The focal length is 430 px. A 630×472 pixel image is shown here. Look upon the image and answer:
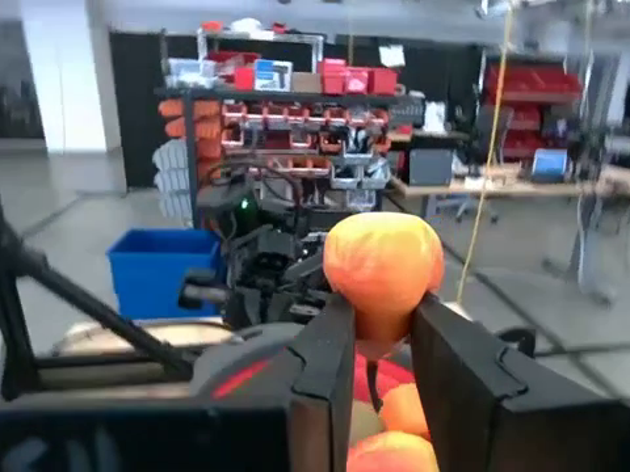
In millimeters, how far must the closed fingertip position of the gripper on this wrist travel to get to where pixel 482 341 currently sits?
37

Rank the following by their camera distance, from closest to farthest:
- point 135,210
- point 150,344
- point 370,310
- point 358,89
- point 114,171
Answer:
point 370,310
point 150,344
point 358,89
point 135,210
point 114,171

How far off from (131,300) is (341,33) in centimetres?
364.9

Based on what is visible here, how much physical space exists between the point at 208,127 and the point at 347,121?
81.7cm

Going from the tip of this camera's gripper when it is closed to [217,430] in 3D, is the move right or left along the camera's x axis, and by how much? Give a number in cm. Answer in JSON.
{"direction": "left", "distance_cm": 2.4}

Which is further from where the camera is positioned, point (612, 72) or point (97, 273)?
point (612, 72)

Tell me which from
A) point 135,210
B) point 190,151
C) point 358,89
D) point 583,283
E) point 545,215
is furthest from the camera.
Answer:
point 545,215

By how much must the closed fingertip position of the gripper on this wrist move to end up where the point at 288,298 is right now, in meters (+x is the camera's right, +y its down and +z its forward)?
(-0.048, 0.054, 0.395)

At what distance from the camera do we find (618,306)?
257.3cm

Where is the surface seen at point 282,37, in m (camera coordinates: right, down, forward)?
(-0.299, -1.880, 4.020)

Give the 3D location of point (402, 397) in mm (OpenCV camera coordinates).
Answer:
(60, 112, 287)

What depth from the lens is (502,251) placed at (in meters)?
3.430

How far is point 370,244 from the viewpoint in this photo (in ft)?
0.300

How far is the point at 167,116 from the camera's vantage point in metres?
2.509

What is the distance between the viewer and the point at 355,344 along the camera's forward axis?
93 mm

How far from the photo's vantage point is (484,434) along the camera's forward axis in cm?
6.0

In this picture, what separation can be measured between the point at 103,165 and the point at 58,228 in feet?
6.467

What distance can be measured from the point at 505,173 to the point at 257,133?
5.080 ft

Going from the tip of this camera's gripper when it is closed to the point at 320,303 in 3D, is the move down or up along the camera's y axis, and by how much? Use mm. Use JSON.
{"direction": "down", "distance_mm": 64}

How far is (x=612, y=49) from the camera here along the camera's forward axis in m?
4.425

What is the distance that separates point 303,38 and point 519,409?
4399mm

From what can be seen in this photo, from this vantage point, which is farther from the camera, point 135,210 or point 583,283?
point 135,210

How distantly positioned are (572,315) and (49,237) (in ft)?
12.033

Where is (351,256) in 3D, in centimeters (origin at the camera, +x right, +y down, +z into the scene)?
(0.8, 0.4, 9.3)

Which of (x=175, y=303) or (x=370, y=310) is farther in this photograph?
(x=175, y=303)

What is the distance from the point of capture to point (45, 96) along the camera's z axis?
15.617 feet

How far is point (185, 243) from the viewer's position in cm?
245.3
